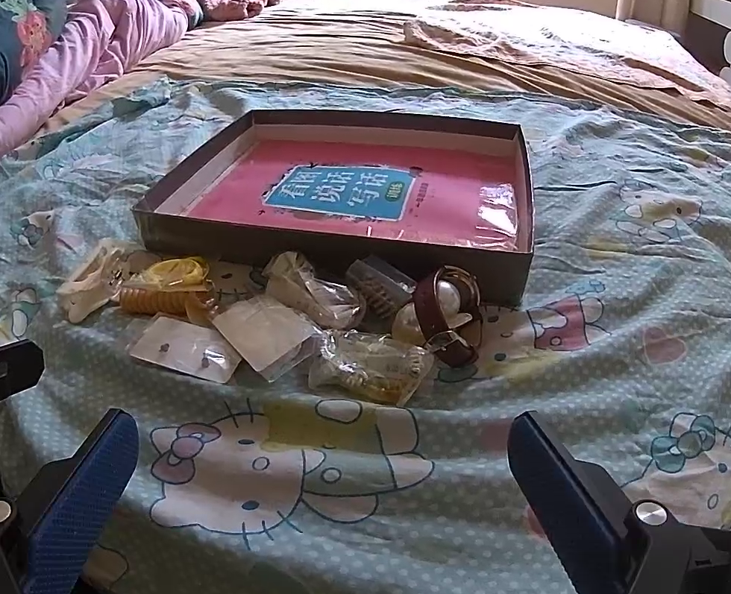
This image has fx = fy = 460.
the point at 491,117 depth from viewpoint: 533 millimetres
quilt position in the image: 625,276
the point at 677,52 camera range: 993 millimetres
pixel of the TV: Not in view
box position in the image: 334,245
